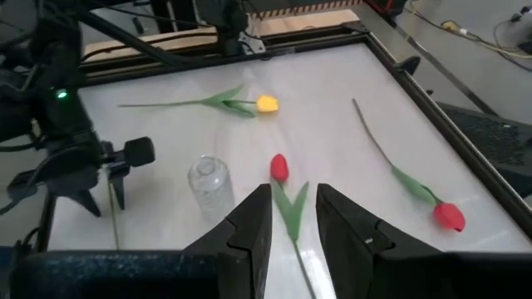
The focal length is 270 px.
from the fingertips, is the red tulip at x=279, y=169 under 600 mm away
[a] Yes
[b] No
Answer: [a]
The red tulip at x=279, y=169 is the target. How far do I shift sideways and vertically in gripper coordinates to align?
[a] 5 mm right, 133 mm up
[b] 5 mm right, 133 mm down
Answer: [b]
